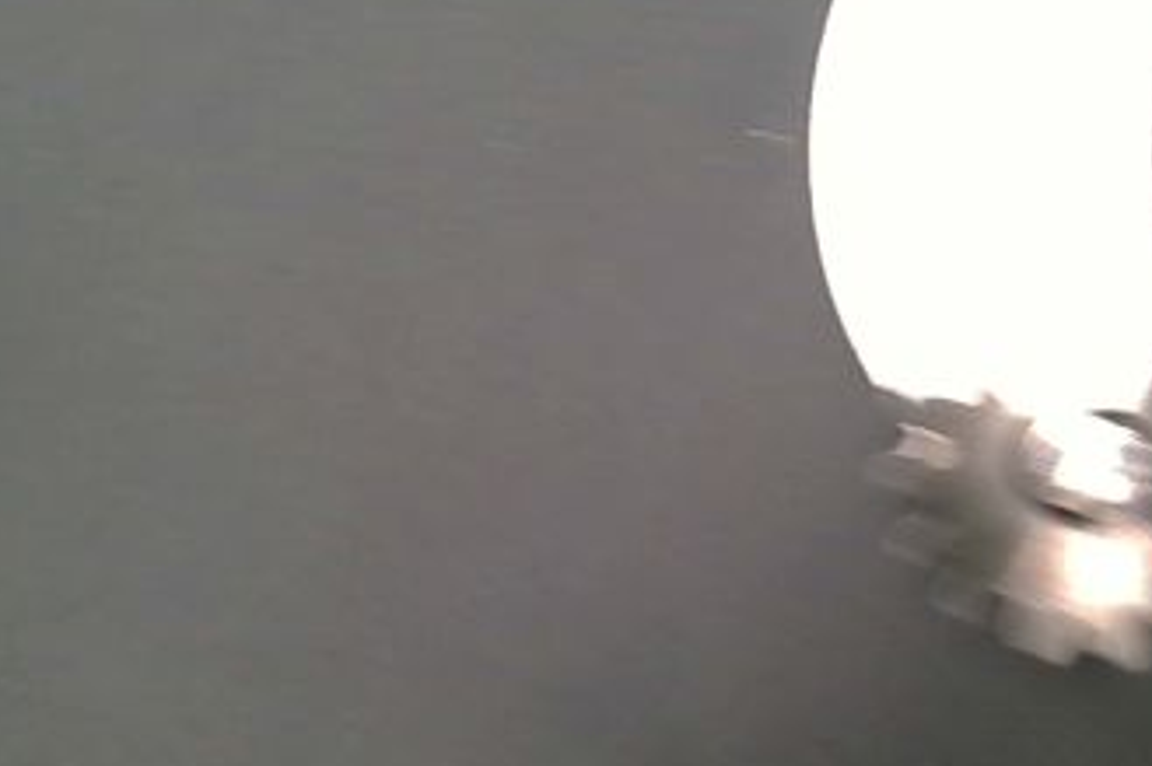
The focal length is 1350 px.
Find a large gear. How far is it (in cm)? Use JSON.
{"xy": [1069, 529], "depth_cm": 20.3}
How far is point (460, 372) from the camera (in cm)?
23.1
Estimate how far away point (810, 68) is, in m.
0.21
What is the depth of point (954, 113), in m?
0.20
